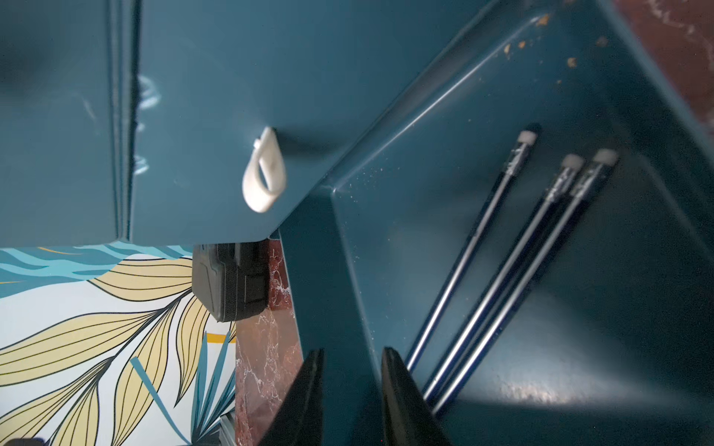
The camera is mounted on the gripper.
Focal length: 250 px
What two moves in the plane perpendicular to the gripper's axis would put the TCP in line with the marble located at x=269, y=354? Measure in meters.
left: 0.115 m and down: 0.222 m
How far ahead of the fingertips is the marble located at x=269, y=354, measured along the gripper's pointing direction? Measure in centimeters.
17.0 cm
